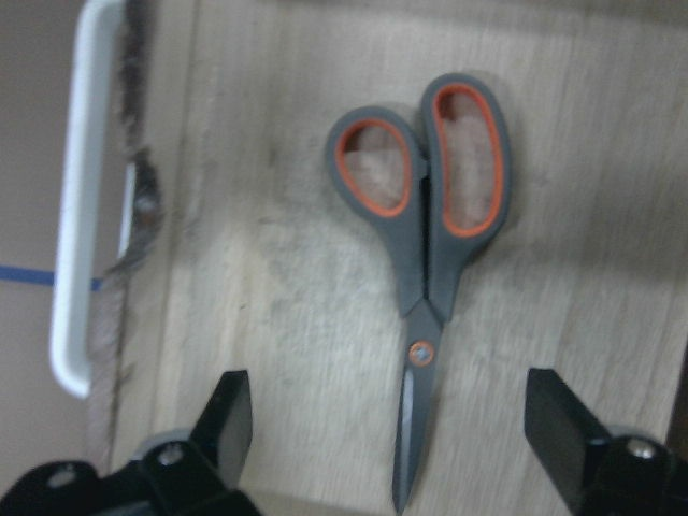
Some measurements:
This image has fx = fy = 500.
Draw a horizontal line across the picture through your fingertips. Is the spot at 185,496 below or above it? below
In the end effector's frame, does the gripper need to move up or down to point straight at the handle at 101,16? up
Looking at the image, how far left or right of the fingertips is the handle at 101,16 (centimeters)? left 11 centimeters
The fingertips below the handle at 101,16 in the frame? yes
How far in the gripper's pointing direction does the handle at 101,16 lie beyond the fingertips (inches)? 2 inches
